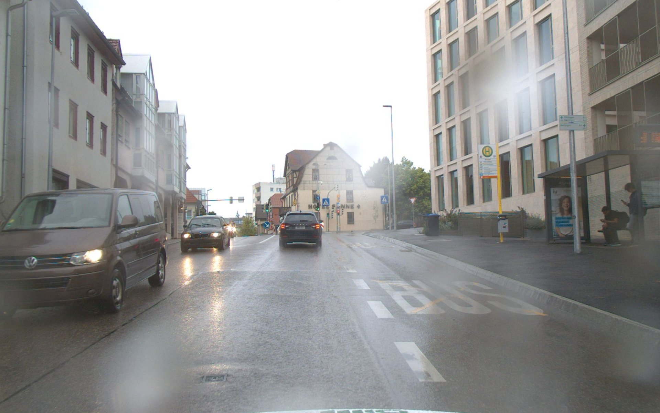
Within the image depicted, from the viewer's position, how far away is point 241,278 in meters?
12.2

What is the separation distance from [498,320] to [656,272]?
546cm

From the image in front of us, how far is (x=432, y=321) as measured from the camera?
25.3 ft

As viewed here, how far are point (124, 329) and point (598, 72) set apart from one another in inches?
864

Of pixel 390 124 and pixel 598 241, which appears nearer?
pixel 598 241

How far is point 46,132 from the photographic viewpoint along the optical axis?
19.0m

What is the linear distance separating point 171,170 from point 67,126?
64.5 ft

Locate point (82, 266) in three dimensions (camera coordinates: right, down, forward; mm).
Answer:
(-3657, 839, 8256)

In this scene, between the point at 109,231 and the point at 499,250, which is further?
the point at 499,250

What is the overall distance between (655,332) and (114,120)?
83.9 ft

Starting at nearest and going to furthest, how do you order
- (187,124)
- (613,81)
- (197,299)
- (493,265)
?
(197,299) → (493,265) → (613,81) → (187,124)

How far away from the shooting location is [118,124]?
27.2 m

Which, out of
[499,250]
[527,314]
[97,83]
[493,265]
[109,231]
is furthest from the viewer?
[97,83]

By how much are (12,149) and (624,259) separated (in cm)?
1798

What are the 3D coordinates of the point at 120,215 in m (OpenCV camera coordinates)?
(-3.27, 0.13, 8.74)

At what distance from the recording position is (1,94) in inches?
632

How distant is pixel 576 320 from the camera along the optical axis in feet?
26.0

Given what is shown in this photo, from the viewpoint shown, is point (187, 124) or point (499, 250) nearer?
point (499, 250)

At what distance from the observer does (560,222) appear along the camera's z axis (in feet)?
65.9

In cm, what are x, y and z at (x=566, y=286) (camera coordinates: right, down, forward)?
(421, 136, 984)

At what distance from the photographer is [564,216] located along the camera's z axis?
2014 centimetres

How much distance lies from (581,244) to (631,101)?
9329 millimetres

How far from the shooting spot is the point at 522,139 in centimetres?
3872
